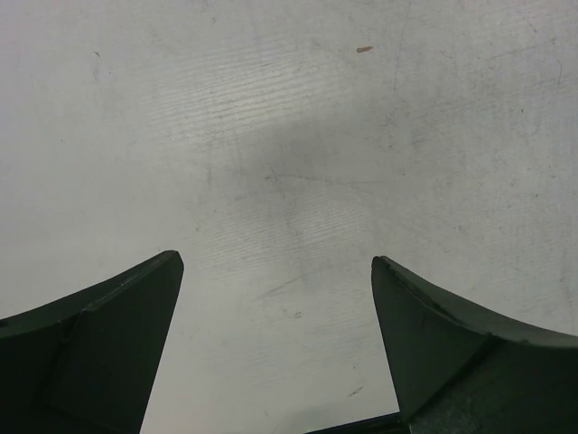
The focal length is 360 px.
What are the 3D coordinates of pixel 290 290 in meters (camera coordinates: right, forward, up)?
(0.003, 0.323, -0.063)

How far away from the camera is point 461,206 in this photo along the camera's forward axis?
1.002 ft

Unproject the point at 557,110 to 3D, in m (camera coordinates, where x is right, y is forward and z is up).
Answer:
(0.220, 0.285, 0.089)

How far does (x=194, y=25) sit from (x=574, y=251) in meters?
0.378

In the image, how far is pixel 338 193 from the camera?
300 millimetres

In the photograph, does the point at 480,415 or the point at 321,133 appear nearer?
the point at 480,415

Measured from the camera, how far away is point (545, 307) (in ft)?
1.099

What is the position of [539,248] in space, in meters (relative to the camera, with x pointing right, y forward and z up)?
(0.229, 0.318, -0.024)

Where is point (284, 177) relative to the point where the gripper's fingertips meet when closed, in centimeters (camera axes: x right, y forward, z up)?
(0.2, 14.5, 5.3)

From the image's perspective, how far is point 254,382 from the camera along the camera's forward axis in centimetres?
35.0

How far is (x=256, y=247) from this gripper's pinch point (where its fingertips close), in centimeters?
16.3

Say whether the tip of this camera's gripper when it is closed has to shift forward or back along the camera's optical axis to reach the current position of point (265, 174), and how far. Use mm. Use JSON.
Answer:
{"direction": "forward", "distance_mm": 145}

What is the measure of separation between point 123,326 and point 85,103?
241 mm

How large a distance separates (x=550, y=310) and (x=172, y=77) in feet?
1.305

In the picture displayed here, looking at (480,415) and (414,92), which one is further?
(414,92)

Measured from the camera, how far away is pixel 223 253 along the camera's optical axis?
0.312m

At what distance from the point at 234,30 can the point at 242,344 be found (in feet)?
0.888

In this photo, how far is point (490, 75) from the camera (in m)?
0.276

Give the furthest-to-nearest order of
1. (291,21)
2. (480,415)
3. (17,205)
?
(17,205) > (291,21) > (480,415)

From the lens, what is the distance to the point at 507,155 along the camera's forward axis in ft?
0.964

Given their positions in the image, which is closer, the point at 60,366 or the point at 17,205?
the point at 60,366

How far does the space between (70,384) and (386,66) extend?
0.279 m

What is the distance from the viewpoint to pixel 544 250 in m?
0.318

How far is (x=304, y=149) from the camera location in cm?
28.9

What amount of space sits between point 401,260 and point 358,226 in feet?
0.171

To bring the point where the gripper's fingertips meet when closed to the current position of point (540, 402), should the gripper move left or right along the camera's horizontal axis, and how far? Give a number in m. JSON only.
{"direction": "right", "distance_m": 0.044}

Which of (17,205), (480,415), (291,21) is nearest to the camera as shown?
(480,415)
